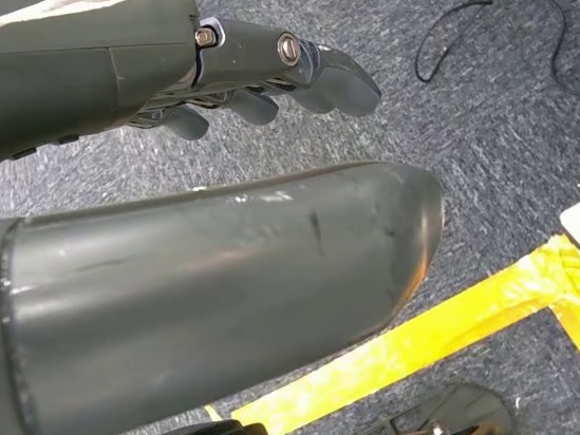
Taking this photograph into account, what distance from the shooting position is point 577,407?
522mm

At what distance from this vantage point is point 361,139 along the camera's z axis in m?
0.695

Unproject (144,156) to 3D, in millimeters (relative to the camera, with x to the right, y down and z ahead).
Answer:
(-284, -118, 865)

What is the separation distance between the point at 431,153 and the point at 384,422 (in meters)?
0.361

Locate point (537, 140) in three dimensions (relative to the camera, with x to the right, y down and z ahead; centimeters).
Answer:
(31.3, -9.8, 60.0)

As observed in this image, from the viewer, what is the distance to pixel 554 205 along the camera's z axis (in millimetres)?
574

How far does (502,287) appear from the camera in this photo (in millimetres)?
579

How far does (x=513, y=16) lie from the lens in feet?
2.129

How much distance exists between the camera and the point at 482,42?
658 mm

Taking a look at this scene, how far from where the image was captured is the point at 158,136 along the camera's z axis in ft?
2.832

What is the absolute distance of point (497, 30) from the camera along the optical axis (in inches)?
25.75

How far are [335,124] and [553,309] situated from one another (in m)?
0.383

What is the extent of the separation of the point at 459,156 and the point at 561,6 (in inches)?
9.54

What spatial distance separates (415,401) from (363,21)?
22.49 inches

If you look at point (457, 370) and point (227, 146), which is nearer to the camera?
point (457, 370)

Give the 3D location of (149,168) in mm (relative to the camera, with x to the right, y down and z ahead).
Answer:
(-269, -94, 850)

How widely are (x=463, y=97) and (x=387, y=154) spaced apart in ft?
0.422

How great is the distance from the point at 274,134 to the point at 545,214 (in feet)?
1.333

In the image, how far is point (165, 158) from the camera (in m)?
0.842
